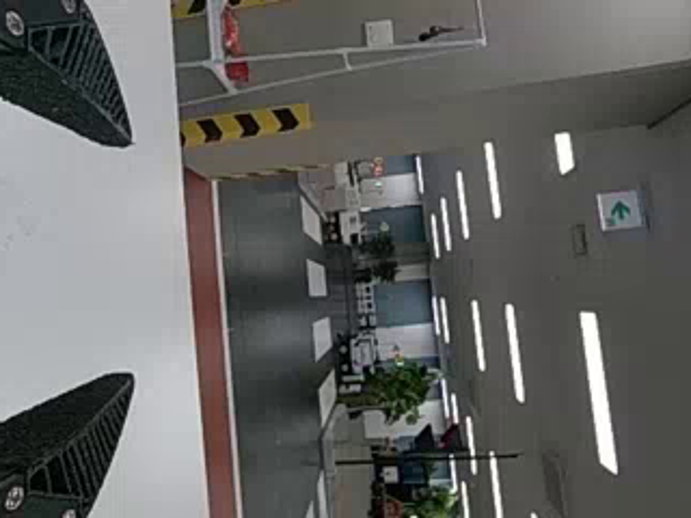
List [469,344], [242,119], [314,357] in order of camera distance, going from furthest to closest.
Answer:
[469,344], [314,357], [242,119]

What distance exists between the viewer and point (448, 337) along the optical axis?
25.622 ft

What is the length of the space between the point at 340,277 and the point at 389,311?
40.88 inches

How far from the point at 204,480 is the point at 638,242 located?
10.726ft

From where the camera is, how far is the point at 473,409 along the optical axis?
774.2cm

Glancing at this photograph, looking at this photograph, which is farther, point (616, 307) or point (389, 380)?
point (389, 380)

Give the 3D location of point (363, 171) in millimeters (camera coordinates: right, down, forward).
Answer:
(307, -1546, 8321)

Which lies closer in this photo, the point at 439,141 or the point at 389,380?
the point at 439,141

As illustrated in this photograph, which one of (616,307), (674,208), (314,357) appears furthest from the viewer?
(314,357)

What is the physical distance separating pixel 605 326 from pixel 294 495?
10.256 ft

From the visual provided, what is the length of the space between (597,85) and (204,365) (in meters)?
2.438

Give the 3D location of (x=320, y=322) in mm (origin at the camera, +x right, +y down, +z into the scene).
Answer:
(-392, 972, 7165)

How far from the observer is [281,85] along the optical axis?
2.213 meters

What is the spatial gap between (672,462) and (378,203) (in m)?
5.889

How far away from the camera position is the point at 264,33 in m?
2.247

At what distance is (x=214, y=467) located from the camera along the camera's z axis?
2648mm

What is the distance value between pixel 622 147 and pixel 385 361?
5620 mm

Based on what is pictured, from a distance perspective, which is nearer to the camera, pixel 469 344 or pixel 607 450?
pixel 607 450

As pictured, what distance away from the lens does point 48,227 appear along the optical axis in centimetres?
35.0

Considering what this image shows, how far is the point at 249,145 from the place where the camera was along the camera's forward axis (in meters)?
2.474

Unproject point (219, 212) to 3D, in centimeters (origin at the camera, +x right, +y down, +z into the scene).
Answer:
(-88.6, -32.4, 322.4)

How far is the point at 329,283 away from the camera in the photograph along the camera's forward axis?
822.2cm

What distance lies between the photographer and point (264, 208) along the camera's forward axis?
4568mm
